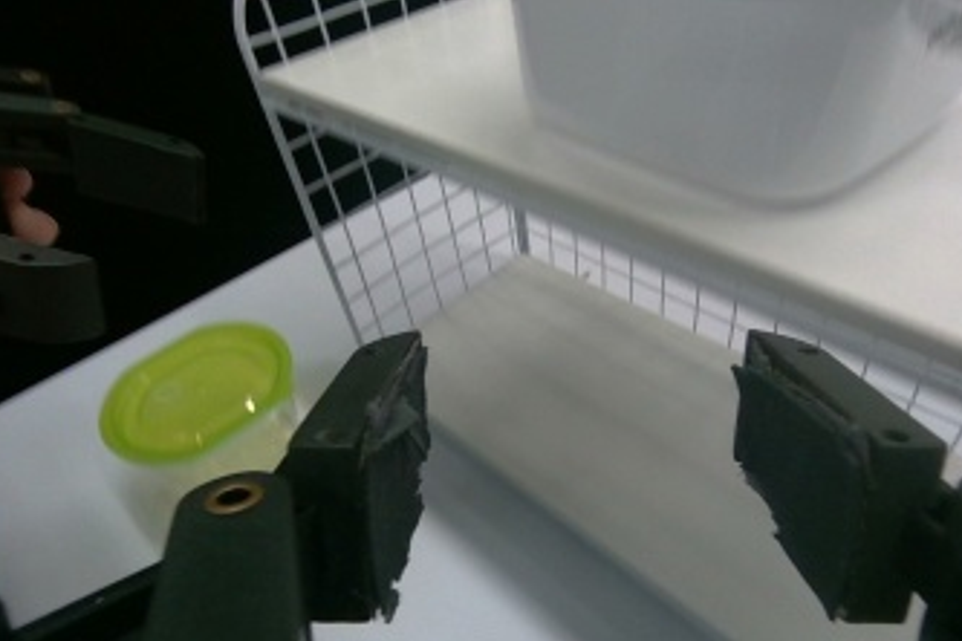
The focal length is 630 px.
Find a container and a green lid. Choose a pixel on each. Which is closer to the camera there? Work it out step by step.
Container: at (758, 93), depth ≈ 14.0 cm
Green lid: at (215, 379), depth ≈ 35.6 cm
Compare the depths: 14.0 < 35.6
Closer to the camera: container
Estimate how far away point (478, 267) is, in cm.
49.9
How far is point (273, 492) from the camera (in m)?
0.067
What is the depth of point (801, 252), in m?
0.148
